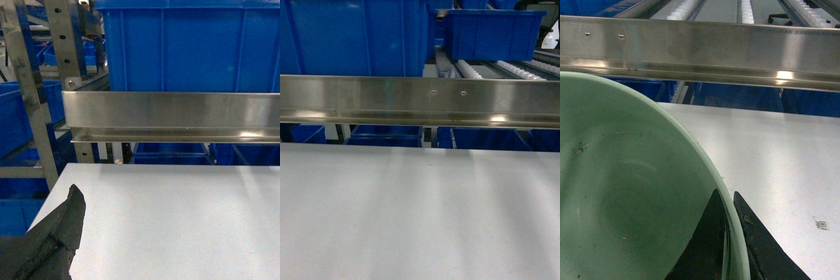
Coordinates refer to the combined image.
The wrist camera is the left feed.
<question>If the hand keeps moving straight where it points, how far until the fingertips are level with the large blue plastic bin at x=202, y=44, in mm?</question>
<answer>About 372 millimetres.</answer>
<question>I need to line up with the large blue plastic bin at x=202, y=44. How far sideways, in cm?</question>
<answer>5.7 centimetres right.</answer>
